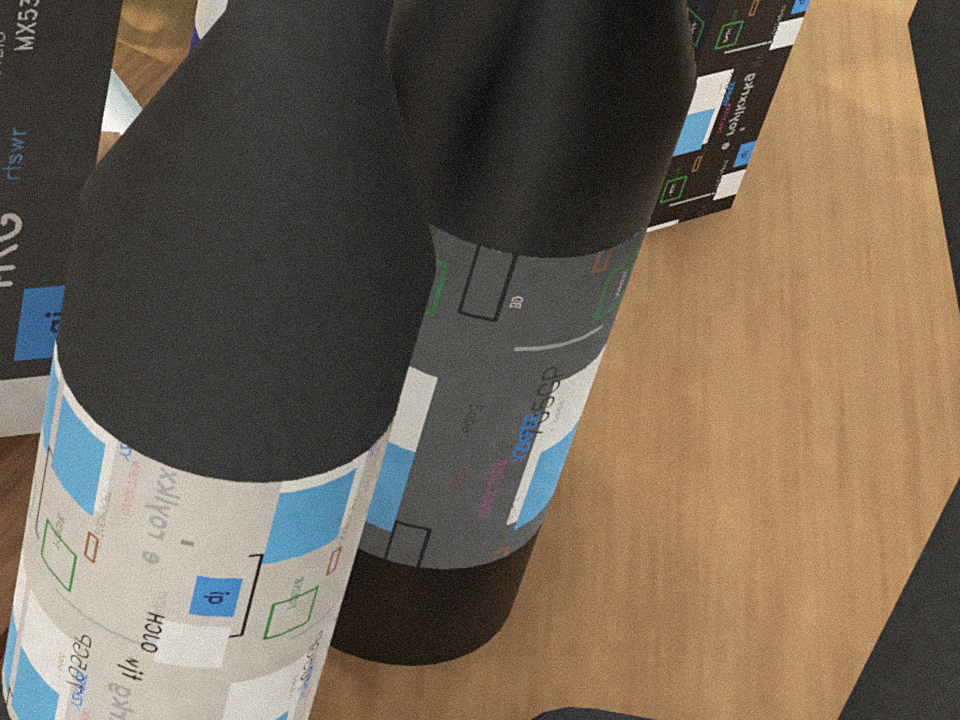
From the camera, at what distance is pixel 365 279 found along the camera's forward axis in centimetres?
49.3

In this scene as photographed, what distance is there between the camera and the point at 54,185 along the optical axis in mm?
643

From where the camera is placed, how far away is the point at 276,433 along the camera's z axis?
50.4 centimetres

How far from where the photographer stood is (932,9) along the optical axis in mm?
691

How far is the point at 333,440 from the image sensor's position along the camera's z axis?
514mm

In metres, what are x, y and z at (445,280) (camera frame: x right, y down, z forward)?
(-0.008, -0.019, 0.599)

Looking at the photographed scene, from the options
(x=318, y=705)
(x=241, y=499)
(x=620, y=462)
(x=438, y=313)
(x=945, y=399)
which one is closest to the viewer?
(x=241, y=499)

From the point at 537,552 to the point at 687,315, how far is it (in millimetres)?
136

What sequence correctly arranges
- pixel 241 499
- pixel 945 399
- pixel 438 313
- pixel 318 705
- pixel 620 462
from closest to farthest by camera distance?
pixel 241 499
pixel 438 313
pixel 318 705
pixel 620 462
pixel 945 399

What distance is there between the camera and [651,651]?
2.343 feet

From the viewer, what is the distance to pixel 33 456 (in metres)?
0.70

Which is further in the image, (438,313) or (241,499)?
(438,313)

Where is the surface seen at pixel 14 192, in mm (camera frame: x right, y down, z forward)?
(-121, -43, 639)

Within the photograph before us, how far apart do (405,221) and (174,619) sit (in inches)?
4.20

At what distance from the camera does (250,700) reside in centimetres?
56.4

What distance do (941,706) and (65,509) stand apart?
0.627ft

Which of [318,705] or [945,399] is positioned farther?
[945,399]

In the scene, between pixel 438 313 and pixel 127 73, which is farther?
pixel 127 73

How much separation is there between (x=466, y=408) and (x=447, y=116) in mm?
85

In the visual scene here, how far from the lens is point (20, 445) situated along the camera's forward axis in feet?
2.30

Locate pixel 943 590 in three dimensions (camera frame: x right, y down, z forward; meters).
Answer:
(0.095, 0.047, 0.504)

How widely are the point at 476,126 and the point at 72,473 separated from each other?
124 mm

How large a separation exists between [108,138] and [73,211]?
0.409 ft
